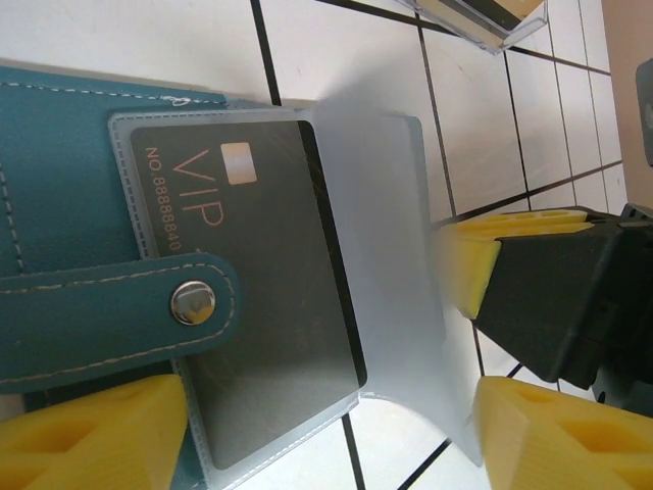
The black VIP credit card at (266,255) is how far from the camera?
Options: 114 millimeters | 72 millimeters
Answer:
114 millimeters
How far from the camera would you say the metal snap at (193,303) is?
Options: 94 millimeters | 22 millimeters | 46 millimeters | 192 millimeters
Answer:
94 millimeters
Estimate the distance from the camera to the frosted sleeve page at (393,265).
Options: 156 millimeters | 330 millimeters
Answer:
156 millimeters
Distance of the surface at (334,426) from the lens?
Options: 143 millimeters | 71 millimeters | 35 millimeters | 291 millimeters
Answer:
143 millimeters
please estimate depth for the surface at (137,450)
Options: 38 millimeters | 72 millimeters
Answer:
72 millimeters
